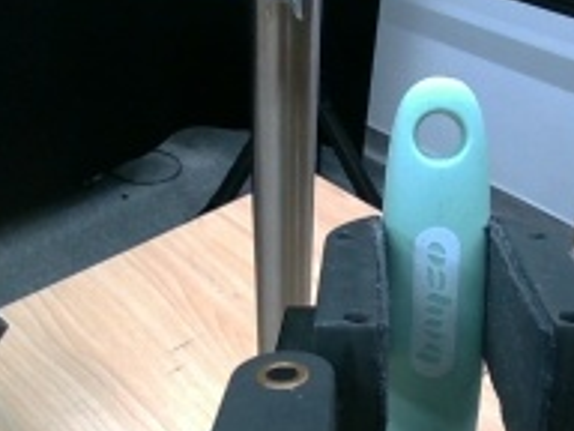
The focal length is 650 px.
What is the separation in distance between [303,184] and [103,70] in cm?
158.3

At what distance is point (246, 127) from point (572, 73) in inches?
40.51

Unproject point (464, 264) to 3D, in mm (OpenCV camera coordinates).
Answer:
(28, 8, 99)

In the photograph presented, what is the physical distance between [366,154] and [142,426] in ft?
5.33

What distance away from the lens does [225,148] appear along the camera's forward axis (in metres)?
2.09

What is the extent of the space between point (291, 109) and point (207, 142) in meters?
1.98

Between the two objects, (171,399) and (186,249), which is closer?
(171,399)

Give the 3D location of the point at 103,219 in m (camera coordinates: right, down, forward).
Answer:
(-0.475, 0.013, 1.798)

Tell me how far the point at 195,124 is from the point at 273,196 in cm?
180.1

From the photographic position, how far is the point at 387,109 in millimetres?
1956

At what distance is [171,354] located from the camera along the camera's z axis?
1.880ft

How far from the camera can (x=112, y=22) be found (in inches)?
64.15

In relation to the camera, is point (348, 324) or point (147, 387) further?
point (147, 387)

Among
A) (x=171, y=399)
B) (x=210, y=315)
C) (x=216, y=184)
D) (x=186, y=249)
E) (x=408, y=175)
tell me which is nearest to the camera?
(x=408, y=175)

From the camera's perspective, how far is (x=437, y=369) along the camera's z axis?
0.11 meters

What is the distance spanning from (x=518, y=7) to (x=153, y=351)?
1288 mm

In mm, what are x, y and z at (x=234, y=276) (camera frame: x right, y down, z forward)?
(-49, 61, 656)

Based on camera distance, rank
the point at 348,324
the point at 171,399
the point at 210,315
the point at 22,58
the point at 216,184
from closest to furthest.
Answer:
the point at 348,324
the point at 171,399
the point at 210,315
the point at 22,58
the point at 216,184

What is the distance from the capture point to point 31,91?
5.176ft

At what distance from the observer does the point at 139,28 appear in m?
1.69

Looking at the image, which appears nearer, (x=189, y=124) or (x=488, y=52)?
(x=488, y=52)

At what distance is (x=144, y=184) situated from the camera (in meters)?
1.94

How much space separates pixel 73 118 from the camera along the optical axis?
1683mm
